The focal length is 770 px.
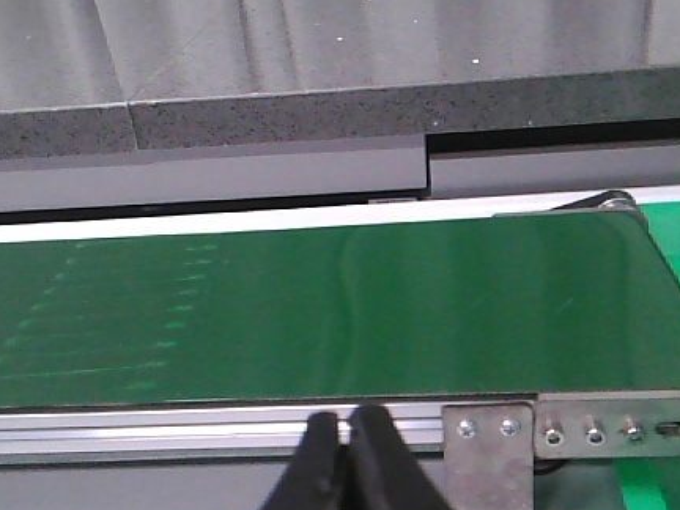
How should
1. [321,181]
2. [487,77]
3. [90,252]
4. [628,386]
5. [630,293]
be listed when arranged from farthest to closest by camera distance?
[321,181] → [487,77] → [90,252] → [630,293] → [628,386]

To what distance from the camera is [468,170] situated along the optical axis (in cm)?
61.1

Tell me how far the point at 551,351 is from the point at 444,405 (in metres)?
0.052

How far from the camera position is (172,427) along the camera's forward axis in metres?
0.305

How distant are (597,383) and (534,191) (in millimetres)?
345

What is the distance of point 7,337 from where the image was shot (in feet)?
1.170

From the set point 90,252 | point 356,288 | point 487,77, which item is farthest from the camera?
point 487,77

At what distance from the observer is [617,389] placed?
0.285 meters

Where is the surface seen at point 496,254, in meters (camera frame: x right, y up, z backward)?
(0.078, 0.000, -0.385)

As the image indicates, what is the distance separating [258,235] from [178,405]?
14.2cm

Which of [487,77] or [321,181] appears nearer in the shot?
[487,77]

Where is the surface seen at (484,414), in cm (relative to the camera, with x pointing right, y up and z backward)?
(5.4, -6.0, -29.0)

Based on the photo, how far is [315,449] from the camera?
0.323 ft

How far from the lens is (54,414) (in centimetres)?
30.7

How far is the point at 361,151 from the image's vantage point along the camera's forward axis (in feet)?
1.975

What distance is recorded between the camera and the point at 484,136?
0.601m

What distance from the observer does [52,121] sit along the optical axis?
23.17 inches

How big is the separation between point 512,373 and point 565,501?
7.4cm

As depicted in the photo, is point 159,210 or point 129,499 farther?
point 159,210

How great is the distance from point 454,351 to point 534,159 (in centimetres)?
32.4

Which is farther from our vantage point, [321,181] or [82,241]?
[321,181]

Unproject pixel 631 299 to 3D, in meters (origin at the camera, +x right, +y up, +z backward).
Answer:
(0.127, -0.020, -0.339)

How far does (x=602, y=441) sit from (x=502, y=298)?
84mm
